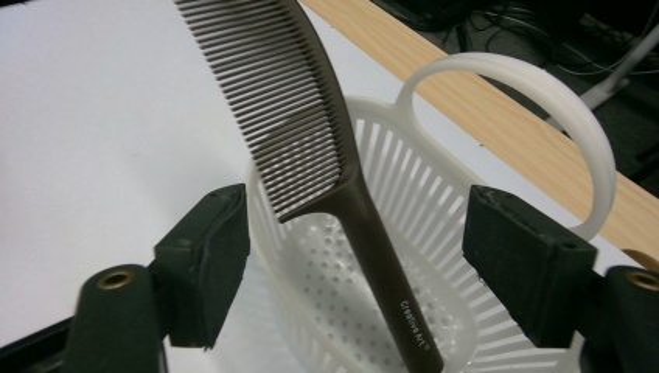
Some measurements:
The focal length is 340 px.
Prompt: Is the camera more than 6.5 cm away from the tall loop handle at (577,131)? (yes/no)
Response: yes

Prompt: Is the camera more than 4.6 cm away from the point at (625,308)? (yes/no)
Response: yes

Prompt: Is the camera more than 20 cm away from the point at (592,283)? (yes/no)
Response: no

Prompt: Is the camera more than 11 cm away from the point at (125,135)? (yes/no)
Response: yes

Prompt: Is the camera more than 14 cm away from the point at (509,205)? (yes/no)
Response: no

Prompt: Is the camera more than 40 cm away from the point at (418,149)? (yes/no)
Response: no

